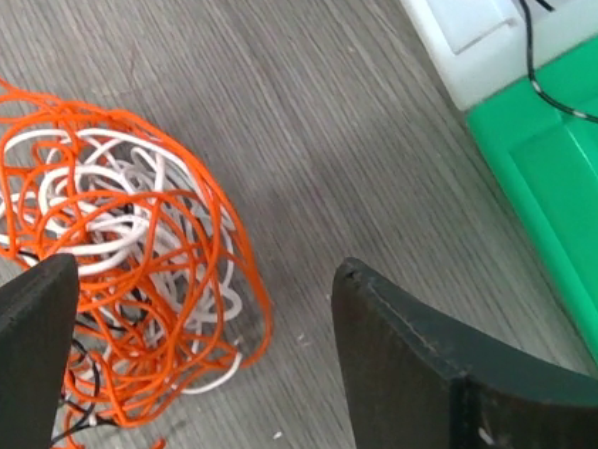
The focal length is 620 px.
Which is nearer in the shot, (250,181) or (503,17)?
(503,17)

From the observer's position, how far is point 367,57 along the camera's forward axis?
8.75 inches

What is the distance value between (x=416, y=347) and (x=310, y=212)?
5.13 inches

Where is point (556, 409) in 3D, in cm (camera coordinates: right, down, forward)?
(2.2, 1.6, 5.7)

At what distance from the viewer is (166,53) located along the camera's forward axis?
225 mm

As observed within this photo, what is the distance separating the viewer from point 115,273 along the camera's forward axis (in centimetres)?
17.5

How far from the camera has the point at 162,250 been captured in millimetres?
178

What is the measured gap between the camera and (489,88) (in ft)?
0.598

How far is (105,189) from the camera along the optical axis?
177 millimetres

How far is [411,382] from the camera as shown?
9.6 cm

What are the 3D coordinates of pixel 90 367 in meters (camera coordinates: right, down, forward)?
(-0.070, 0.048, 0.201)

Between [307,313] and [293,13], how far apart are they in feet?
0.356

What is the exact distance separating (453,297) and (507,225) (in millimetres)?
30

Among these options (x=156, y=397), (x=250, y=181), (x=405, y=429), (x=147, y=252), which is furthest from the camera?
(x=250, y=181)

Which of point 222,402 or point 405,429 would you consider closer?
point 405,429

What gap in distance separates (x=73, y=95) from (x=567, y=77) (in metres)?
0.166

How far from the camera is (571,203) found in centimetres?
17.9

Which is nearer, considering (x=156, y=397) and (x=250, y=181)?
(x=156, y=397)

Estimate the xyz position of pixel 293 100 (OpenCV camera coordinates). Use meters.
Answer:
(-0.003, -0.045, 0.223)

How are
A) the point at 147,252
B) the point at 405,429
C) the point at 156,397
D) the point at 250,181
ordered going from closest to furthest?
the point at 405,429, the point at 147,252, the point at 156,397, the point at 250,181

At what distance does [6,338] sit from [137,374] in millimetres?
108

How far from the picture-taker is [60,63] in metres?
0.226
